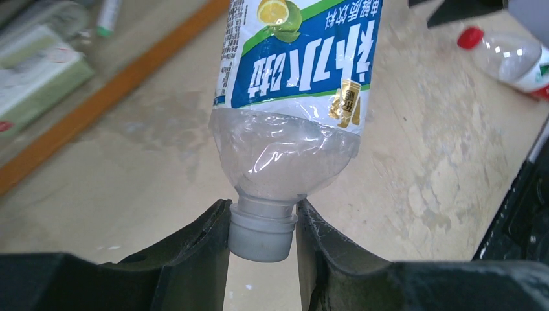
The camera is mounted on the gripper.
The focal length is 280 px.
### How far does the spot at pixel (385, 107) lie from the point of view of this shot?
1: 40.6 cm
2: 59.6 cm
1

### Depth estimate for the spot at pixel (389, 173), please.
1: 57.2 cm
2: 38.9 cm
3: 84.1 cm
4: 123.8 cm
2

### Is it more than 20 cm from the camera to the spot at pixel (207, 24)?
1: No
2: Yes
2

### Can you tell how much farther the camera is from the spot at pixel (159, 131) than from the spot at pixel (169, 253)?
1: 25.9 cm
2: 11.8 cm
1

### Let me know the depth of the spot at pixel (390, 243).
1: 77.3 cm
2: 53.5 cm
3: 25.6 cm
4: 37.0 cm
4

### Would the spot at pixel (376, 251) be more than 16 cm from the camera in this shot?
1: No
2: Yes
2

